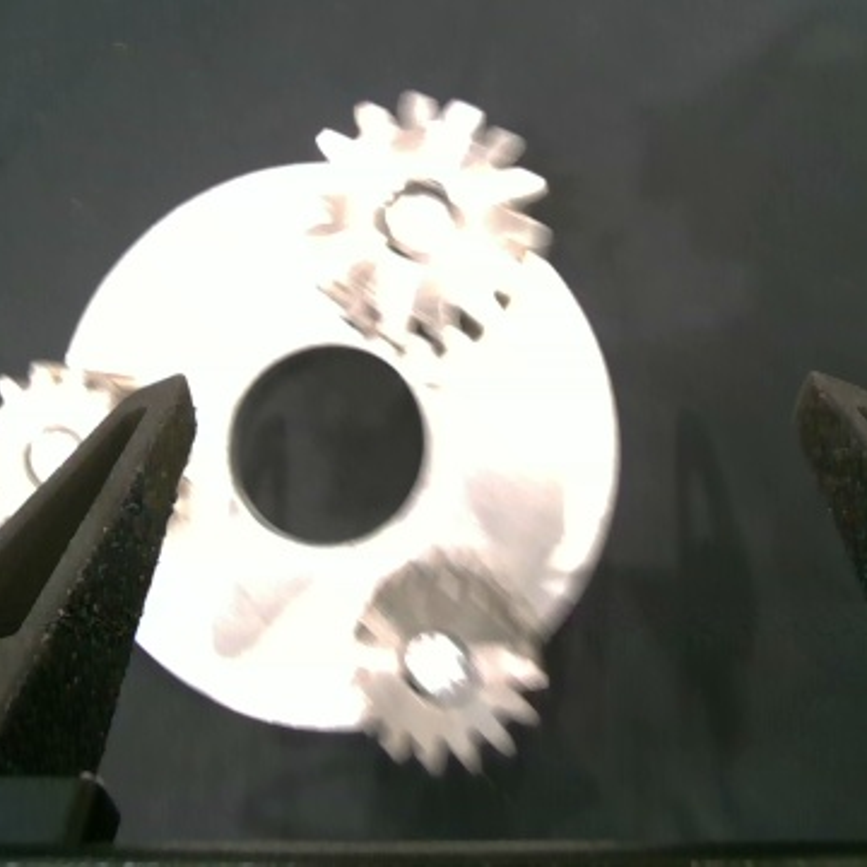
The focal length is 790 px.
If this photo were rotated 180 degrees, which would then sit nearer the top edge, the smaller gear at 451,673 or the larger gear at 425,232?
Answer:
the smaller gear
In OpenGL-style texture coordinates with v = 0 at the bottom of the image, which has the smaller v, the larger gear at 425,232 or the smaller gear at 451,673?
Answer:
the smaller gear
